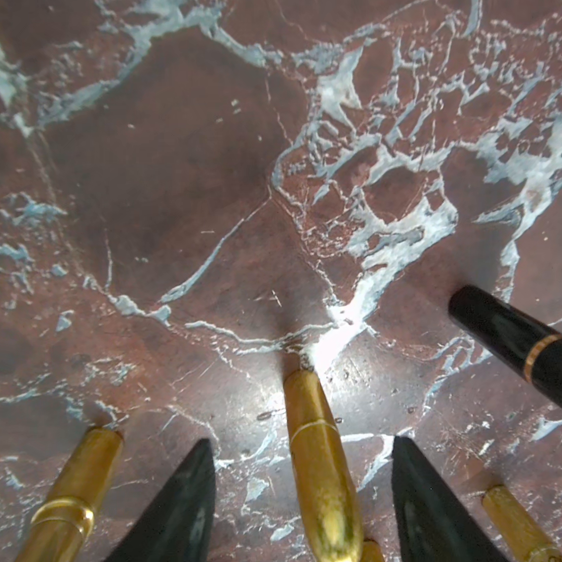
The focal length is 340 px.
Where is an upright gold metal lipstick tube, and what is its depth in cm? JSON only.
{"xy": [323, 482], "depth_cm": 10.5}
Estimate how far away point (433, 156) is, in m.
0.144
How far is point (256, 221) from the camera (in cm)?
13.8
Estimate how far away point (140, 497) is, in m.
0.161
